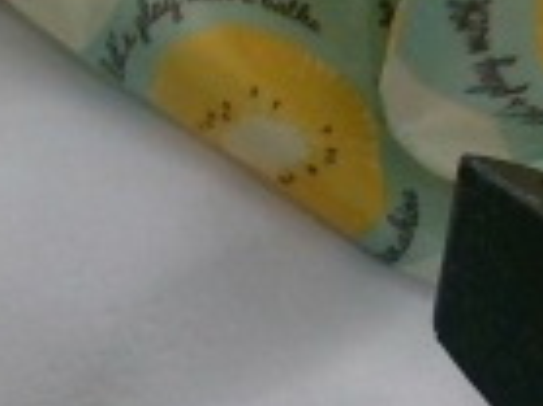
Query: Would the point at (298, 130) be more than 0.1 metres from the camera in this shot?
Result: yes
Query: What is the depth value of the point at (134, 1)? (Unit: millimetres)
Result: 159 millimetres
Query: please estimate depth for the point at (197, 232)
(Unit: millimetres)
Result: 162 millimetres
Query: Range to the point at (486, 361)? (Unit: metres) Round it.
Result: 0.10 metres
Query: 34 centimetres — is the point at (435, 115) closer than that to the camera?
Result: yes
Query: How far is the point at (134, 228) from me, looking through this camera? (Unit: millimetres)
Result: 160 millimetres
